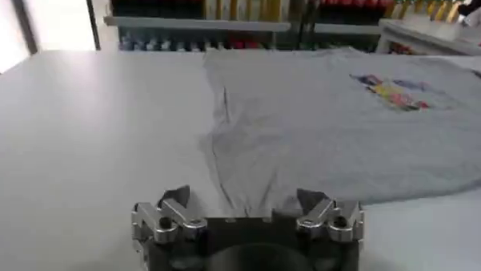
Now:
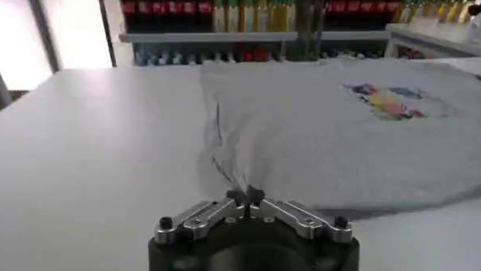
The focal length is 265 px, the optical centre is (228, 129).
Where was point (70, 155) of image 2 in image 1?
[51, 148]
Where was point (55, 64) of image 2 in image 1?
[33, 46]
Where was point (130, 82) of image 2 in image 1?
[118, 68]
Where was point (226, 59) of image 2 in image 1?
[217, 48]
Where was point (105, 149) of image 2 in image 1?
[91, 143]
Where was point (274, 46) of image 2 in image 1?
[266, 36]
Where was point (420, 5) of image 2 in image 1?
[412, 1]
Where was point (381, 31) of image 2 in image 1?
[373, 26]
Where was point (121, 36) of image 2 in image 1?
[106, 18]
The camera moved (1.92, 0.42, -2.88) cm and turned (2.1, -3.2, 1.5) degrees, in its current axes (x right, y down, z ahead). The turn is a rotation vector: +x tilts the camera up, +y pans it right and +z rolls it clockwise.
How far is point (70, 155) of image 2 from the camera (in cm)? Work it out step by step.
Match in image 1: (51, 148)
Lens distortion: small
With the camera's turn undone = (51, 148) rotated by (-2.1, 3.2, -1.5) degrees = (72, 161)
Shift in y = 161 - 155 = 6 px, too small to triangulate
Depth ≈ 30.8 cm
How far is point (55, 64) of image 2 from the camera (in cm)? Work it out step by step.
Match in image 1: (33, 46)
Lens distortion: small
With the camera's turn undone = (33, 46) rotated by (-2.1, 3.2, -1.5) degrees = (55, 64)
Shift in x = 55 - 55 = 0 px, too small to triangulate
Depth ≈ 186.9 cm
